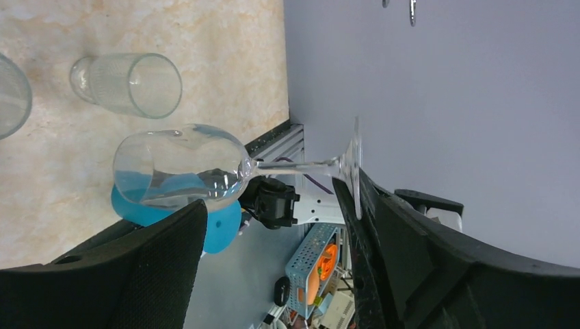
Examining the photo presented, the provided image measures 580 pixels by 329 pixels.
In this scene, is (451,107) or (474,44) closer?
(474,44)

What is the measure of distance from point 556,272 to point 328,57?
0.760m

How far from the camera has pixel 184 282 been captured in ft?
0.377

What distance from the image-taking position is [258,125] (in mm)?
682

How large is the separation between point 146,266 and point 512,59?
2.340 ft

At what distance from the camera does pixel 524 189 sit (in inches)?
25.74

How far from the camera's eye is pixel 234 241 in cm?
67.6

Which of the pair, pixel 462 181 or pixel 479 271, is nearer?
pixel 479 271

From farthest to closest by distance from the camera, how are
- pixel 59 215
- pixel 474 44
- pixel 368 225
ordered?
pixel 474 44, pixel 59 215, pixel 368 225

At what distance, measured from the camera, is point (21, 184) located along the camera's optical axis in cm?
31.6

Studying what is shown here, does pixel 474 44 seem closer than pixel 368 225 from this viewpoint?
No

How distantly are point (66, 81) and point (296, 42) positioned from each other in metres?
0.557

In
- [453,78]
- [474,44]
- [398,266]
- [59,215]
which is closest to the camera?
[398,266]

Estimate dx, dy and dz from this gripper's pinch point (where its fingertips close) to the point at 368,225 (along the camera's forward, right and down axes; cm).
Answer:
(5.3, 5.1, 2.2)

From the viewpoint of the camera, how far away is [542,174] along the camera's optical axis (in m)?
0.625

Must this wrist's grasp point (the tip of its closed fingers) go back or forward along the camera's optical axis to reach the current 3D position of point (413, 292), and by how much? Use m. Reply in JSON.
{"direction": "back", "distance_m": 0.046}

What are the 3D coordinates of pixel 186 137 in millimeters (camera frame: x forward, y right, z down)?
(206, -76, -19)

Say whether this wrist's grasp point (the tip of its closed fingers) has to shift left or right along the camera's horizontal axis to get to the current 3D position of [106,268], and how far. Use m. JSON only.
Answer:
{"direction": "left", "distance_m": 0.043}

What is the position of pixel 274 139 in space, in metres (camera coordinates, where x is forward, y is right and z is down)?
(0.774, -0.053, -0.065)

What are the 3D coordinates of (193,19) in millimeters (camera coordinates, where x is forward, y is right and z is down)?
(469, -162, -231)

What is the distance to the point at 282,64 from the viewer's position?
0.724 m

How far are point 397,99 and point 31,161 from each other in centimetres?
68.1

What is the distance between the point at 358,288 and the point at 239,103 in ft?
1.575

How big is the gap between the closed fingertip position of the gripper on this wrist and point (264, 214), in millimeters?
413

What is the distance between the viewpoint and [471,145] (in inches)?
26.40

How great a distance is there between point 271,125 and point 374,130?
0.886 feet

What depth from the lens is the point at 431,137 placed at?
0.708m
